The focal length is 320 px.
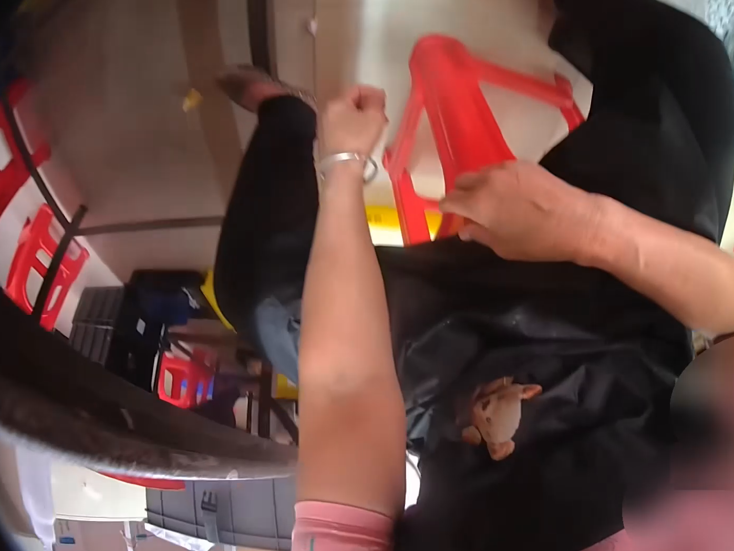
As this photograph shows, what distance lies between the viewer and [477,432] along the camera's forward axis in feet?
0.72

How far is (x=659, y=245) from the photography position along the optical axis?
0.15 m

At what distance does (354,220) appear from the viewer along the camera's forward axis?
0.954 ft

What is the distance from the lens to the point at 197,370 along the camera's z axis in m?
2.21

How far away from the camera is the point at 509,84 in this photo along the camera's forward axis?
48.4cm

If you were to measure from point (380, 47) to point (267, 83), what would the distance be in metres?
0.29

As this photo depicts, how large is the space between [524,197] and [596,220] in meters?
0.05

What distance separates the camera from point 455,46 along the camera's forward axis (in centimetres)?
48.2

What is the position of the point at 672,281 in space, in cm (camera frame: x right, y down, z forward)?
(20.6, 0.4, 14.7)

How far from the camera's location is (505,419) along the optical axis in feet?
0.64

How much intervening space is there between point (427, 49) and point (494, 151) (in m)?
0.32

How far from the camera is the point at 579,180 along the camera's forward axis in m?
0.20

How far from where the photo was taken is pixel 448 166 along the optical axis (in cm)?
42.0

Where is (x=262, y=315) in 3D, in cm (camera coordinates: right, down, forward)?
(-10.1, 3.8, 29.9)

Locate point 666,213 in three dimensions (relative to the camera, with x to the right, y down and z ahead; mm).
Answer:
(208, -46, 152)
